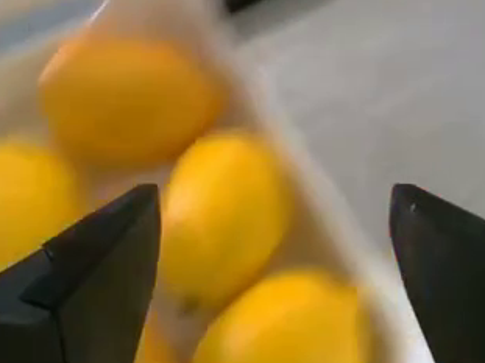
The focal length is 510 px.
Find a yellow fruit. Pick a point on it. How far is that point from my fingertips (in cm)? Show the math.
Where the fingertips would meet: pixel (282, 210), depth ≈ 11.0 cm
Yellow fruit: pixel (286, 345), depth ≈ 15.1 cm
Ahead = object depth − fingertip depth = 15.1 − 11.0 = 4.1 cm
Right of the fingertips ≈ 0.5 cm
Down from the fingertips ≈ 4.8 cm
Distance = √(ahead² + right² + down²) = √(4.1² + 0.5² + 4.8²) = 6.3 cm
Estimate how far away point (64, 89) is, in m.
0.20
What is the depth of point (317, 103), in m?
0.25
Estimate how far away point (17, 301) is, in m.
0.06
